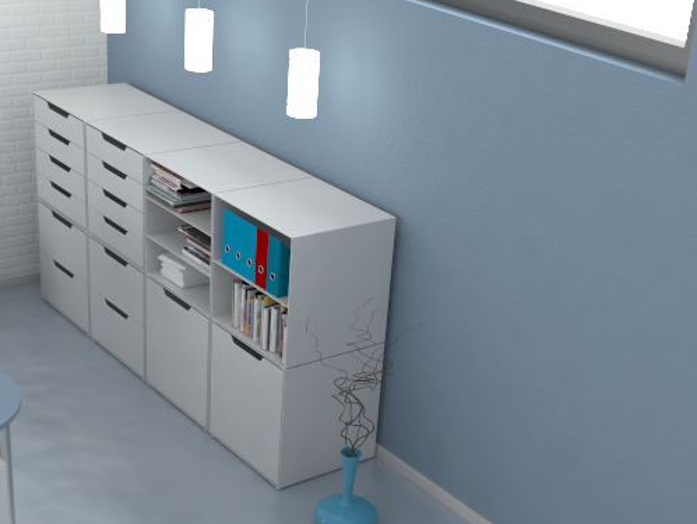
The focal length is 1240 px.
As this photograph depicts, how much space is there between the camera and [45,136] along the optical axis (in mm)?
6441

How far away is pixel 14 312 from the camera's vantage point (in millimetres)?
6696

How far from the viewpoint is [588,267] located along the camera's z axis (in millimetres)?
4352

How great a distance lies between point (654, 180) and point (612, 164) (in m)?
0.18

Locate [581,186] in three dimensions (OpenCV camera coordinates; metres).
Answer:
(0.81, -0.26, 4.31)

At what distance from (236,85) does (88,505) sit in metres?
2.11

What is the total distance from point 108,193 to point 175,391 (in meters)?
1.09

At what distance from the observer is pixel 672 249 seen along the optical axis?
404cm

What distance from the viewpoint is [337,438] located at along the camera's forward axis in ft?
17.5

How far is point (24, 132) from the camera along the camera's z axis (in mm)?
6795

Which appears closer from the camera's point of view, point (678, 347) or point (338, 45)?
point (678, 347)

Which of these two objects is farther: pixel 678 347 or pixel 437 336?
pixel 437 336

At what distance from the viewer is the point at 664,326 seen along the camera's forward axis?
162 inches

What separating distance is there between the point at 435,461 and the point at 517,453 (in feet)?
1.75

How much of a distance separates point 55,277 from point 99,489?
184 cm

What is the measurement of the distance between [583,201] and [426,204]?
844 millimetres

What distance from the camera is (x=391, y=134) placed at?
510cm

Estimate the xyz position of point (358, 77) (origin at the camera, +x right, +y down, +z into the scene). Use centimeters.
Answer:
(4, -76, 521)

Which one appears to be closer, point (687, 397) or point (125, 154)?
point (687, 397)

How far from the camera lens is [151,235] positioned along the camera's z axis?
18.9 ft

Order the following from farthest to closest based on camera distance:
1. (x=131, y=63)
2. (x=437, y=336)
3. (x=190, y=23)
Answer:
(x=131, y=63), (x=190, y=23), (x=437, y=336)

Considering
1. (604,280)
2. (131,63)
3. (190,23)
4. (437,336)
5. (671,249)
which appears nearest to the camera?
(671,249)

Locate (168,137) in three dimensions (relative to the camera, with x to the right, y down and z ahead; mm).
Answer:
(-841, -577, 5905)
